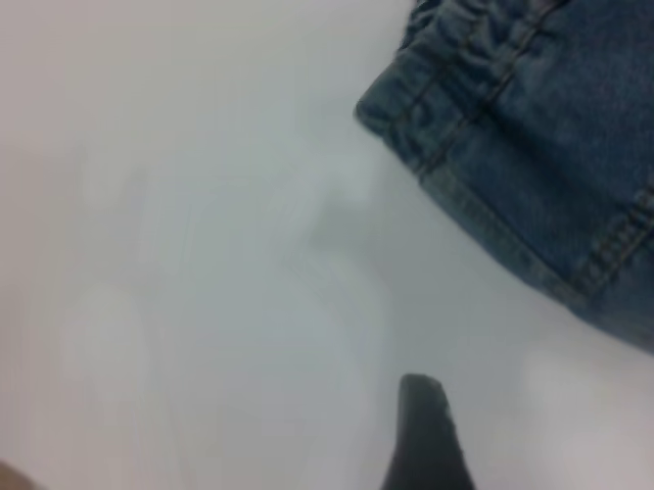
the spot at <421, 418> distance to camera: 10 centimetres.
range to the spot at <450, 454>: 9 centimetres.
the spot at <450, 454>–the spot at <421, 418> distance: 1 centimetre.
